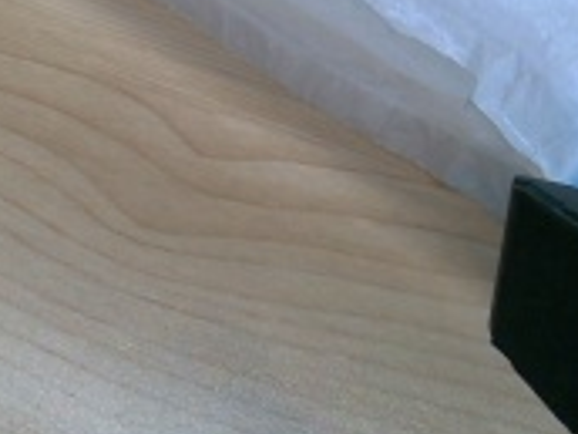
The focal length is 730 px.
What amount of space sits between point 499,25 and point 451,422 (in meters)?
0.120

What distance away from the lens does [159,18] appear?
20.2 cm

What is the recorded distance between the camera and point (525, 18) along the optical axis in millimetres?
218

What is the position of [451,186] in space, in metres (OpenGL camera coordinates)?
(0.036, 0.007, -0.176)

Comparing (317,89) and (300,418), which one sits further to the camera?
(317,89)

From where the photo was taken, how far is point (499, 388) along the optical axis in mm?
144

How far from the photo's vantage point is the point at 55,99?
178 mm

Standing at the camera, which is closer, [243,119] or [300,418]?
[300,418]

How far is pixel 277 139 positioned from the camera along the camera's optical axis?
0.178 metres

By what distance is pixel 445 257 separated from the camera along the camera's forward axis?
0.162 m

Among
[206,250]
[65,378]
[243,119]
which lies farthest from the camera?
[243,119]

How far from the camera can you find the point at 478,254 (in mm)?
164

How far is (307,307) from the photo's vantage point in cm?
15.0

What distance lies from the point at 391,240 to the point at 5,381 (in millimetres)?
84

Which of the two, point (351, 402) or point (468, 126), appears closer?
point (351, 402)

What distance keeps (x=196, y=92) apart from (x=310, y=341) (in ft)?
0.241

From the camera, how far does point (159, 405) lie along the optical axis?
0.133 m

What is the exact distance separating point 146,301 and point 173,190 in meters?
0.029

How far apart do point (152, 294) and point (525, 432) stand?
72 millimetres

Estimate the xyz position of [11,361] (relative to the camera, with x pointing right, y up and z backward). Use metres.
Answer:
(-0.052, -0.028, -0.133)

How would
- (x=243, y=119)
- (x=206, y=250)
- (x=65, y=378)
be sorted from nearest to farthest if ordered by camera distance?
(x=65, y=378), (x=206, y=250), (x=243, y=119)

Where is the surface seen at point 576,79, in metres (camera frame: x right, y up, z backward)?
(0.073, 0.036, -0.206)
